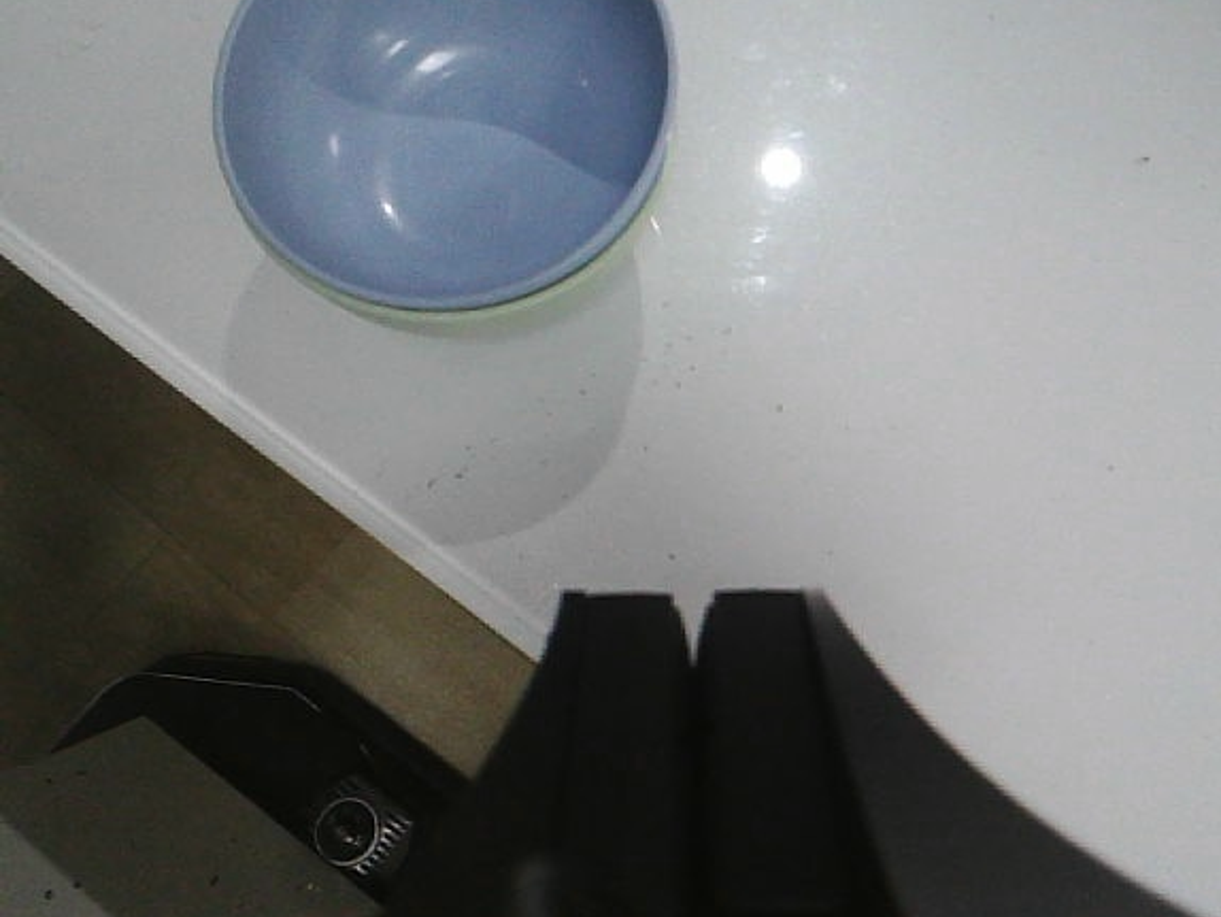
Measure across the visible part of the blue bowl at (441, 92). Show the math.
Real size ≈ 12.9 cm
Edge pixels: (215, 106), (668, 106)
Size in the image = 668 − 215 = 453 px
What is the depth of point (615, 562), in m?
0.326
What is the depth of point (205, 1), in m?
0.395
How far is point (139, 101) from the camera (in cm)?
37.9
